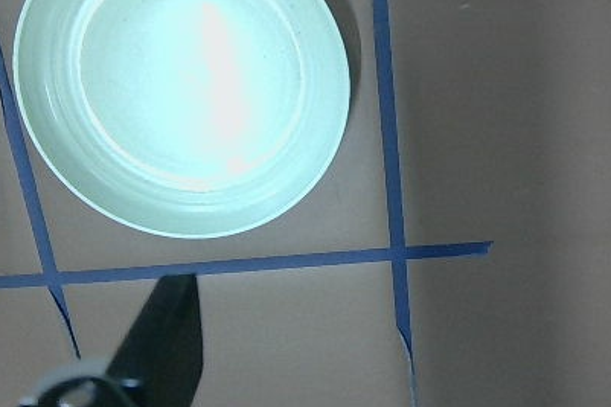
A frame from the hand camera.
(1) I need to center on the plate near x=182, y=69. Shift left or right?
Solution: left
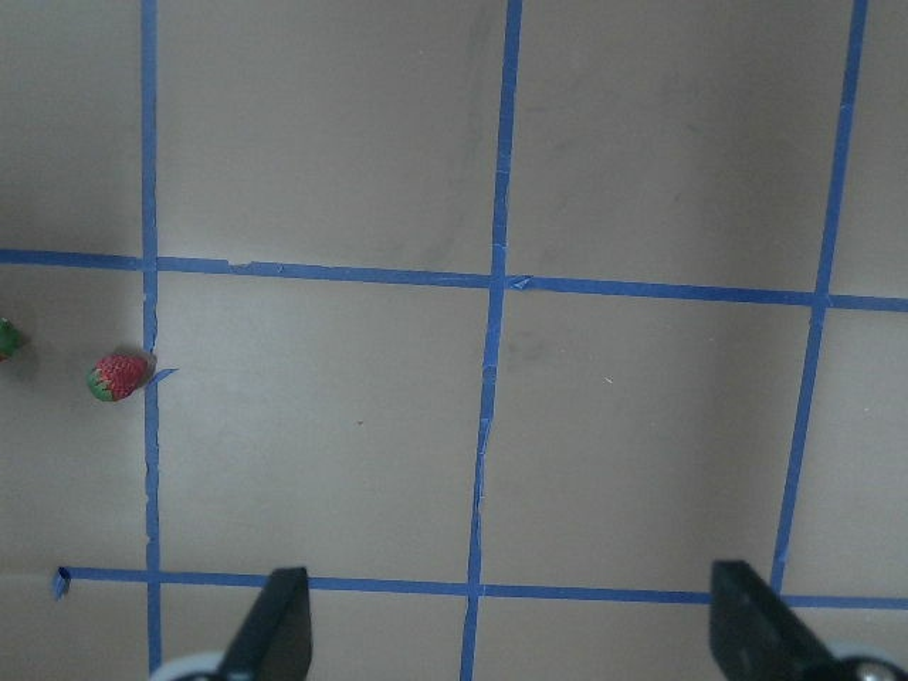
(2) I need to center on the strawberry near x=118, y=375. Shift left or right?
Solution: left
